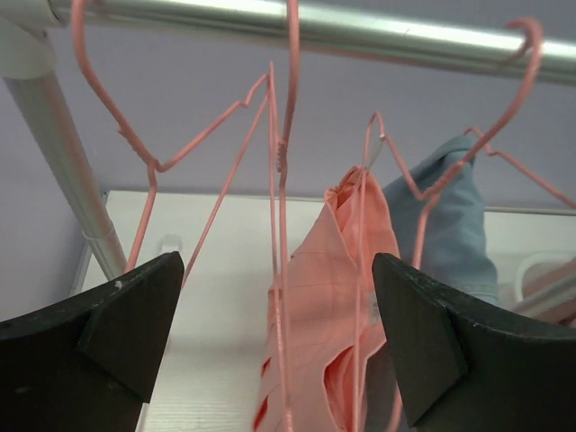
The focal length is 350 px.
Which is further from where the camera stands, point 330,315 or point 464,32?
point 330,315

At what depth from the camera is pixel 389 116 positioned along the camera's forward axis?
0.588 meters

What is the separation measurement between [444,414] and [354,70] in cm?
50.4

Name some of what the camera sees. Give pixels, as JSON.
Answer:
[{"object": "bare pink wire hangers", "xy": [279, 153]}]

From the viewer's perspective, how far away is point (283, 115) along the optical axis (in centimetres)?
57.4

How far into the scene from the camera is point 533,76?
148 mm

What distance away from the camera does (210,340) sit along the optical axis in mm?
567

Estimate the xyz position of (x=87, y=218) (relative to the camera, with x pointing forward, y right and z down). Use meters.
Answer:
(0.237, -0.138, -0.002)

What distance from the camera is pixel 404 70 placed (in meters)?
0.513

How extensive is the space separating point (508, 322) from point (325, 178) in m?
0.655

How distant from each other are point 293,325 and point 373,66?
37.9 centimetres

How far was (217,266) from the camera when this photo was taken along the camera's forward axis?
2.101 feet

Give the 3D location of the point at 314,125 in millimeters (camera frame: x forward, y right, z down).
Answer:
(597, 41, -162)

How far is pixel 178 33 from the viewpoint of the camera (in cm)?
14.0

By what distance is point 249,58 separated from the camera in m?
0.483

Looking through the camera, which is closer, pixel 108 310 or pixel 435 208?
pixel 108 310

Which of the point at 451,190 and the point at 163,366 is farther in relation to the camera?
the point at 163,366

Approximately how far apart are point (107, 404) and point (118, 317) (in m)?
0.022
